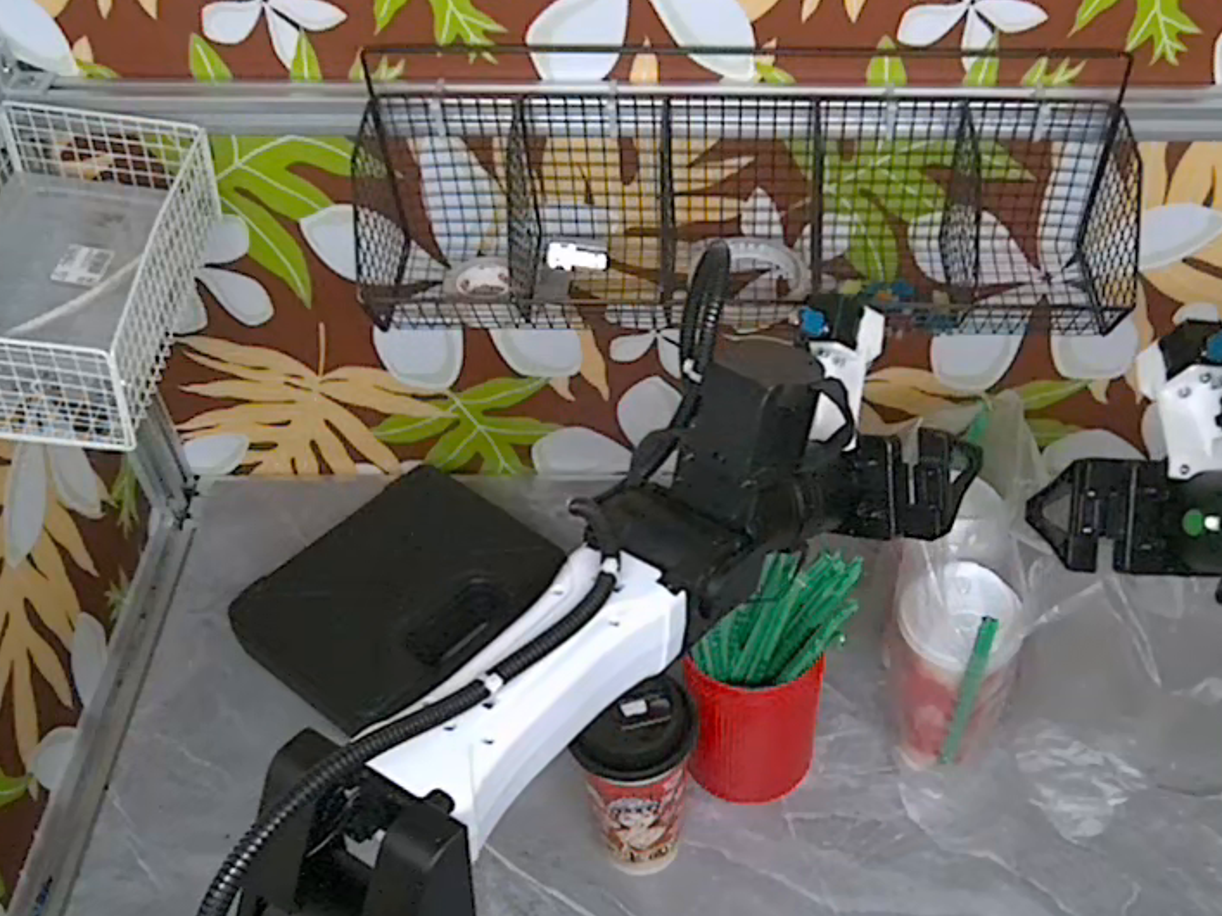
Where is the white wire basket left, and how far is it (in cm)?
(11, 267), 88.0 cm
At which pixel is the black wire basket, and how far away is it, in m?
(586, 187), 1.011 m
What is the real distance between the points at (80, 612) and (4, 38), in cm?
45.9
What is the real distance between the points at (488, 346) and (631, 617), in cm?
60.6
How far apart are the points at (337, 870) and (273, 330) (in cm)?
71.0
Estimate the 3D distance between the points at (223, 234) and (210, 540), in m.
0.299
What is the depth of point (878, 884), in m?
0.966
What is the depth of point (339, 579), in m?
1.101
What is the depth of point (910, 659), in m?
0.913
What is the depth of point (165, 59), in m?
0.931
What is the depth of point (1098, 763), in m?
0.982
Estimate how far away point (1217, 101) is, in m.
0.959
